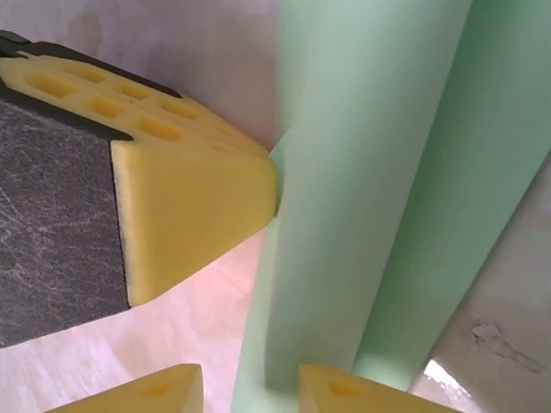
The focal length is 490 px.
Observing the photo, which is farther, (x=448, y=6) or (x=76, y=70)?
(x=76, y=70)

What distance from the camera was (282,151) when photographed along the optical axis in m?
0.110

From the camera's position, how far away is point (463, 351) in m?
0.094

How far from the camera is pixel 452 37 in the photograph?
81 mm

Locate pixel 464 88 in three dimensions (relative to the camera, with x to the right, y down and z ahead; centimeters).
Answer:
(3.3, -2.0, 8.6)

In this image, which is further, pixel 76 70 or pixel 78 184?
pixel 76 70

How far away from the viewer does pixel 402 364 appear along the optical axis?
0.103 m

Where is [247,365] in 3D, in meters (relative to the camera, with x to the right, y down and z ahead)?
(-0.007, 0.041, 0.126)

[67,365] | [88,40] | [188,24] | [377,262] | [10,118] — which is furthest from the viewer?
[67,365]

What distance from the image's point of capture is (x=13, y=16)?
0.677ft

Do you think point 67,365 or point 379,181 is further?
point 67,365

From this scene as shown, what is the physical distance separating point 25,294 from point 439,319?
0.249 feet

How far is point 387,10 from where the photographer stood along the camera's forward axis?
3.20 inches

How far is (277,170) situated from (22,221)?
0.179ft

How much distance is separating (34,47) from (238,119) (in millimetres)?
51

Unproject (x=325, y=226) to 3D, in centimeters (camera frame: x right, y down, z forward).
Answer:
(1.0, 0.4, 9.5)

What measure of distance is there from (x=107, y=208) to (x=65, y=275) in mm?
14

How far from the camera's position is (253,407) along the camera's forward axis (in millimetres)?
122

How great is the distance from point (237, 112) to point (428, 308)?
65 millimetres

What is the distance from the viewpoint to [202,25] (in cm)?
12.8

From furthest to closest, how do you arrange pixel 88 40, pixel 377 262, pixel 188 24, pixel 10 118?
pixel 88 40 → pixel 188 24 → pixel 377 262 → pixel 10 118

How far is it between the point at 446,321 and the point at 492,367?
0.036 feet

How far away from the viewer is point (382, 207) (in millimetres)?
92
